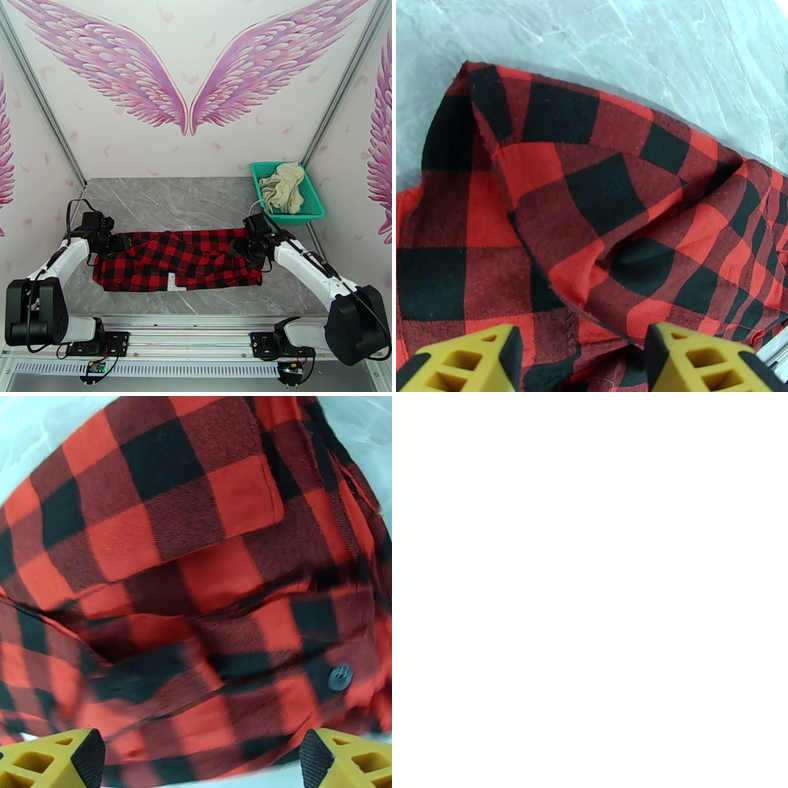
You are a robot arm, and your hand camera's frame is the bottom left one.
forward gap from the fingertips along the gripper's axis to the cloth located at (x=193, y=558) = 0.095 metres
